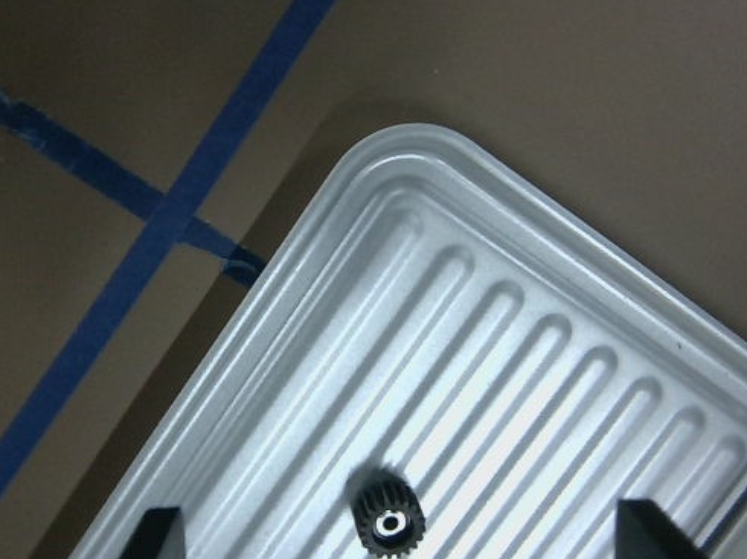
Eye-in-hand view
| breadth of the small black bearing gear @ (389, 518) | 2 centimetres |
